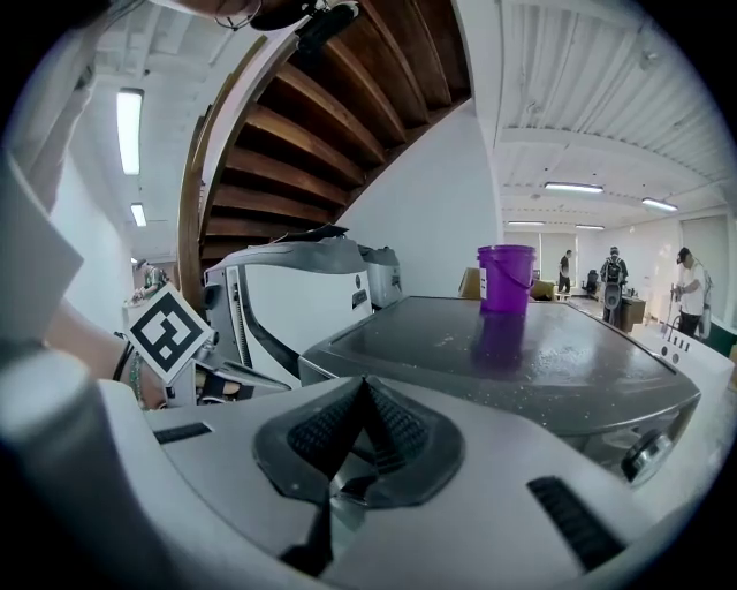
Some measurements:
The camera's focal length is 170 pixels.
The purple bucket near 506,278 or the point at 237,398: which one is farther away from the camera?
The purple bucket near 506,278.
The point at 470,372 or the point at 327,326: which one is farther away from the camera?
The point at 327,326.
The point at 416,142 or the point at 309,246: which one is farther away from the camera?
The point at 416,142.
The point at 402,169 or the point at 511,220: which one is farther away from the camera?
The point at 511,220.
